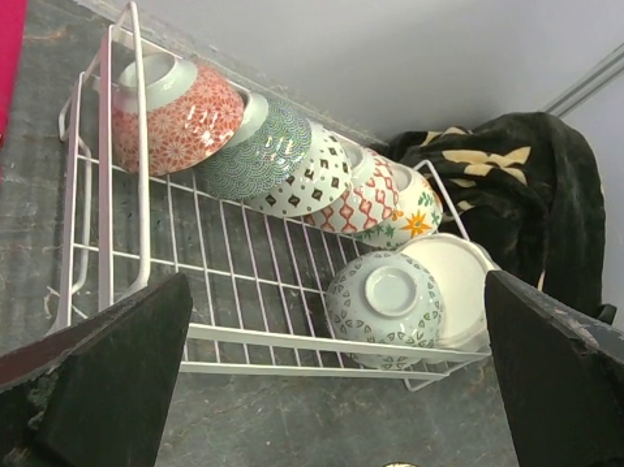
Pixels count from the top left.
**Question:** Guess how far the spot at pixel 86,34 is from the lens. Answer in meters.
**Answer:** 0.542 meters.

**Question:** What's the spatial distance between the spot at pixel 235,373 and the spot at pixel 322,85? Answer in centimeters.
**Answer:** 47.4 centimeters.

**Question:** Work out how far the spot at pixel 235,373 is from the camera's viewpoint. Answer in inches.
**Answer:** 16.8 inches.

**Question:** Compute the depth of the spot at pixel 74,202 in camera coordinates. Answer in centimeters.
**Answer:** 40.6 centimeters.

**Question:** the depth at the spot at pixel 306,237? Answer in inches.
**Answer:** 23.4 inches.

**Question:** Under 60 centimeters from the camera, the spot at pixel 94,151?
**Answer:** Yes.

